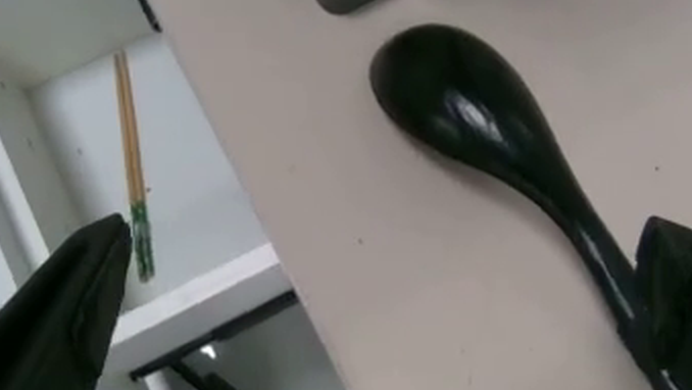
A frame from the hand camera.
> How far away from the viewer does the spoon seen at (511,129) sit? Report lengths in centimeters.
19.1 centimeters
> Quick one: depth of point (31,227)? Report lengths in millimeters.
495 millimeters
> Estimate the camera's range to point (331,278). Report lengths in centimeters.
20.2 centimeters
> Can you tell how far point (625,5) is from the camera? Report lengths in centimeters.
23.4 centimeters
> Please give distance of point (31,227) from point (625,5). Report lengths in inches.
17.0 inches
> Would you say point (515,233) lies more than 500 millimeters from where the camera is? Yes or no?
no
